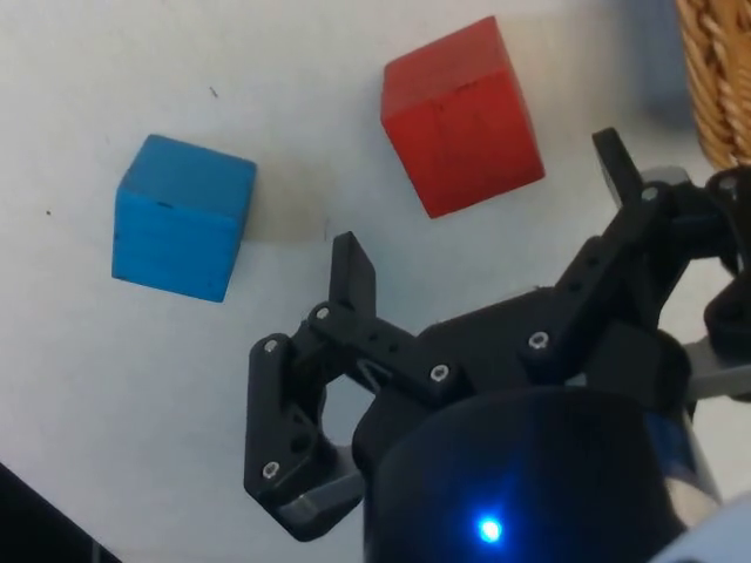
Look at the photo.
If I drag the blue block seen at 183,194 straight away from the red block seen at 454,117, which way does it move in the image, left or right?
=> Left
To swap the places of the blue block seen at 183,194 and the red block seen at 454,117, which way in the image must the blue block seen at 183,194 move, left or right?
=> Right
